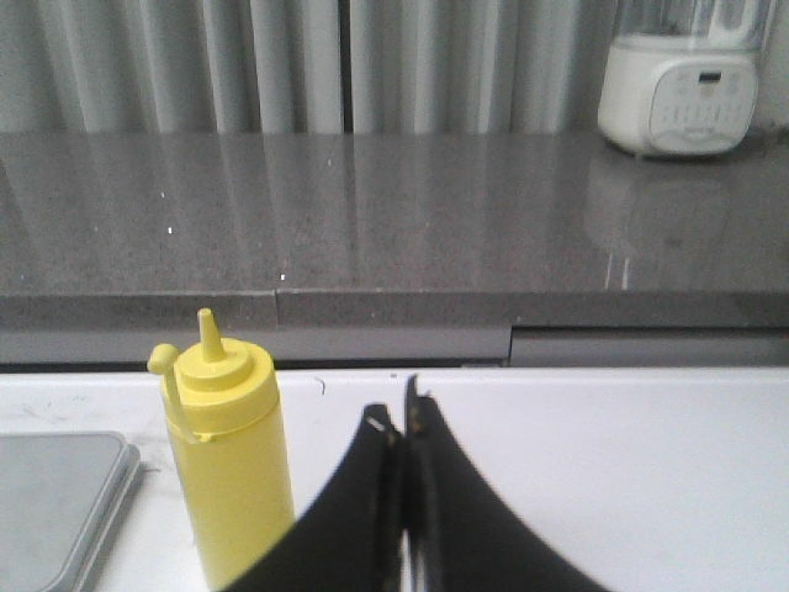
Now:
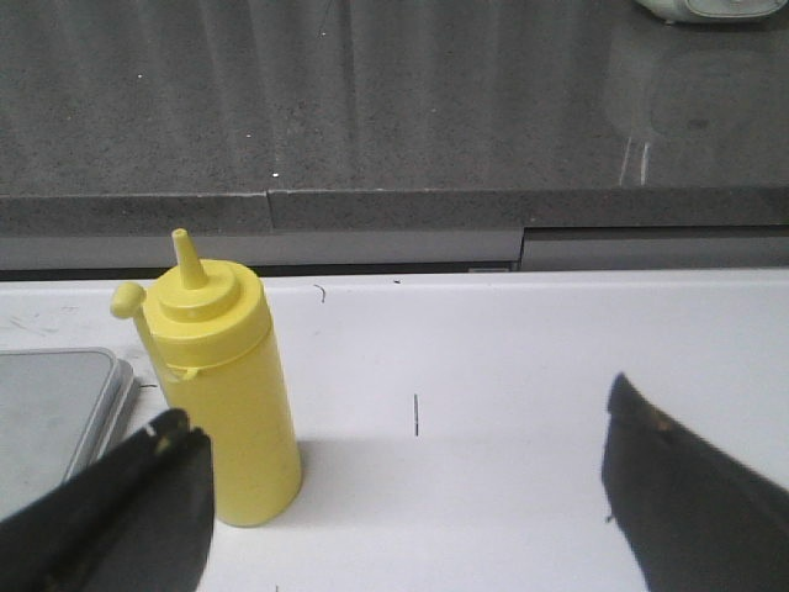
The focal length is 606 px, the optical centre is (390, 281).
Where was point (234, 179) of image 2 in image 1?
[246, 280]
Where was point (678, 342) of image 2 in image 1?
[662, 436]
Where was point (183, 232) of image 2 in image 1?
[207, 311]
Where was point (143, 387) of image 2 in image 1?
[147, 472]
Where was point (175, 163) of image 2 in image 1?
[192, 267]
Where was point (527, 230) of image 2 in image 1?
[514, 328]
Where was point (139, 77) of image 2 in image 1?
[163, 195]
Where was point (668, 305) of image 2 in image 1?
[651, 402]
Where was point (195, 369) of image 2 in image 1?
[209, 435]
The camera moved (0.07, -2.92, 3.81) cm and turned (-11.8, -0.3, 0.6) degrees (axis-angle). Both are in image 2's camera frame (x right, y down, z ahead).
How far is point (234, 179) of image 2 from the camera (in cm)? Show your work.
In image 1: (246, 280)
Lens distortion: small
Without the rotation = (246, 280) rotated by (11.8, 0.3, -0.6) degrees = (246, 155)
Parallax in y = 155 - 179 = -24 px
Pixels from centre = 155 - 281 = -126 px
Depth = (focal length * move down - pixels from centre * move ahead) / parallax = (606 * (-2.92) - (-126) * 3.81) / (-24) = (-1769.52 - (-480.06)) / (-24) = -1289.46 / (-24) = 53.7 cm
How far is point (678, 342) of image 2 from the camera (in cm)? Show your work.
In image 1: (662, 436)
Lens distortion: small
Without the rotation = (662, 436) rotated by (11.8, 0.3, -0.6) degrees = (659, 305)
Parallax in y = 305 - 342 = -37 px
Pixels from centre = 305 - 281 = 24 px
Depth = (focal length * move down - pixels from centre * move ahead) / parallax = (606 * (-2.92) - 24 * 3.81) / (-37) = (-1769.52 - 91.44) / (-37) = -1860.96 / (-37) = 50.3 cm
